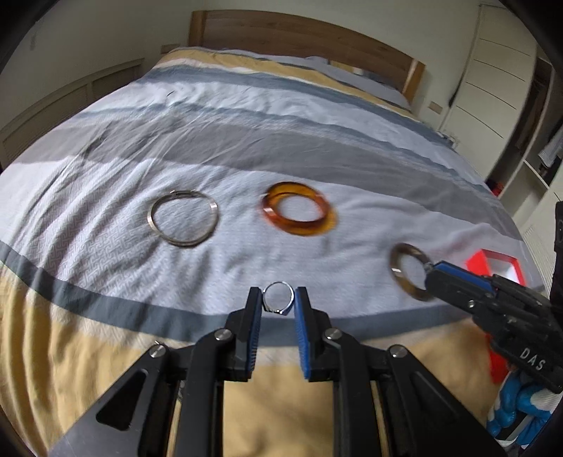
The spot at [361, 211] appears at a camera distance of 0.255 m.
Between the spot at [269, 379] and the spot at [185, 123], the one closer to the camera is the spot at [269, 379].
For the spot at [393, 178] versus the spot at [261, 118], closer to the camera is the spot at [393, 178].
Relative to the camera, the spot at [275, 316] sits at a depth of 0.154 m.
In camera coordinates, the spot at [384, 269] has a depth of 0.202 m.
